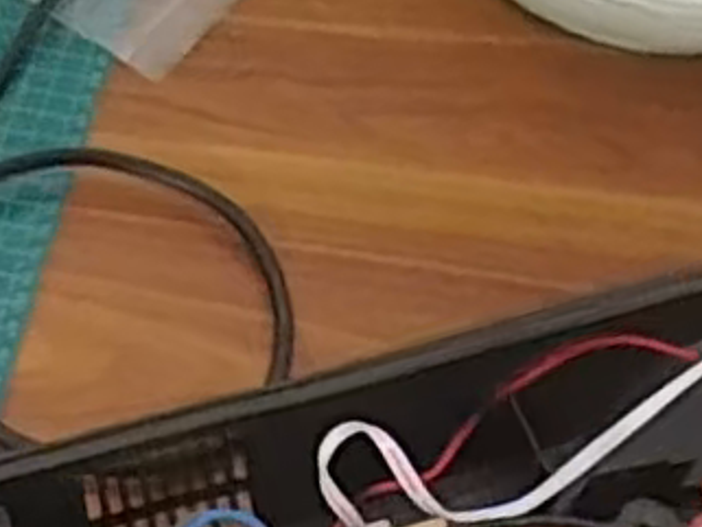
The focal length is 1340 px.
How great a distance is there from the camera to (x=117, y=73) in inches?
19.23

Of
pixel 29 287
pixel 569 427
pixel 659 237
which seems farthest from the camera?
pixel 659 237

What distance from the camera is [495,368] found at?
403 millimetres

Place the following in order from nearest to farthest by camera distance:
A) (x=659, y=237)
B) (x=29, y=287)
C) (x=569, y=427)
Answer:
(x=569, y=427) → (x=29, y=287) → (x=659, y=237)

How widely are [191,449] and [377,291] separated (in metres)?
0.105

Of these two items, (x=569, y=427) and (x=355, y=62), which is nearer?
(x=569, y=427)

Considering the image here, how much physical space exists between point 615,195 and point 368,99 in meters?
0.094

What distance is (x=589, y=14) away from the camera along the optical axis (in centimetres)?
49.9

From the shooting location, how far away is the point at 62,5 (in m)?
0.500

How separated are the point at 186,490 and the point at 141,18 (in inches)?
8.22

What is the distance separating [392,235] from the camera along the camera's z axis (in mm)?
467

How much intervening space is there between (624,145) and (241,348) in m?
0.170

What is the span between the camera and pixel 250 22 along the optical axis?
0.510 meters

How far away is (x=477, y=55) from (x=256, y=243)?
0.122m

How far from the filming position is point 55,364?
1.363 feet

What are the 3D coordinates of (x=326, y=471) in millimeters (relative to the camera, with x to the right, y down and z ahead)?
(-7, 56, 364)

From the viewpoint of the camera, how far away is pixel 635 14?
0.493 meters

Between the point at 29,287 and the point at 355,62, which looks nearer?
the point at 29,287

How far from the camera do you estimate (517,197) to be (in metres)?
0.477

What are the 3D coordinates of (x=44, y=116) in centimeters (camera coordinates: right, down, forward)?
(-11.0, -5.3, 47.1)

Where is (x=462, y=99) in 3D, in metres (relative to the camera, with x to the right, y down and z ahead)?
(0.040, -0.060, 0.498)
